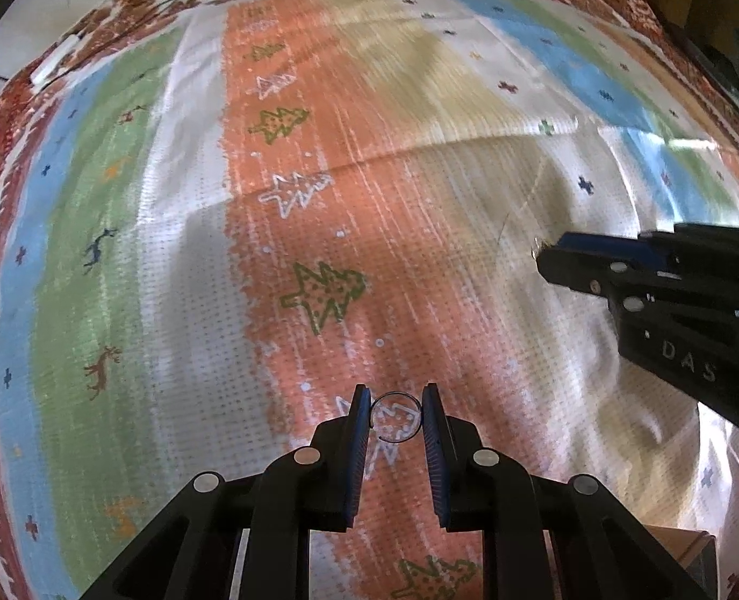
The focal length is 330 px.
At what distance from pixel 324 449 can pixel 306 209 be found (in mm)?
133

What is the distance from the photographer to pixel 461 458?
0.247 feet

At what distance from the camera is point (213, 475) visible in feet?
0.22

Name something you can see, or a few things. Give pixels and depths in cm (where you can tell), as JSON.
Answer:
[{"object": "striped bedspread", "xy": [185, 294], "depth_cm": 15.8}, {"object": "thin dark hoop ring", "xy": [396, 416]}]

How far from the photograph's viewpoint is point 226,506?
0.06 meters

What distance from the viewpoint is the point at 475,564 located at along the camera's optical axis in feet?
0.37

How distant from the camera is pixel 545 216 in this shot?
0.18 m

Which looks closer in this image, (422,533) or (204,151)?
(422,533)

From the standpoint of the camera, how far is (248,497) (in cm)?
6.6

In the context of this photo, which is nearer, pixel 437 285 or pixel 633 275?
pixel 633 275

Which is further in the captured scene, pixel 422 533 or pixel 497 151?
pixel 497 151

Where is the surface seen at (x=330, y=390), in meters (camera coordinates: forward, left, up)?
(0.143, 0.018, -0.040)

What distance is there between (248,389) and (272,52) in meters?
0.30

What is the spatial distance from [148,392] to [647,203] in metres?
0.36

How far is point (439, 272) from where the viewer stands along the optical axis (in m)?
0.16

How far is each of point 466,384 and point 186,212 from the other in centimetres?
18.6

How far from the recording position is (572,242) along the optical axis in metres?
0.14

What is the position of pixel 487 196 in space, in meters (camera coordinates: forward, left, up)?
(0.181, -0.069, 0.063)
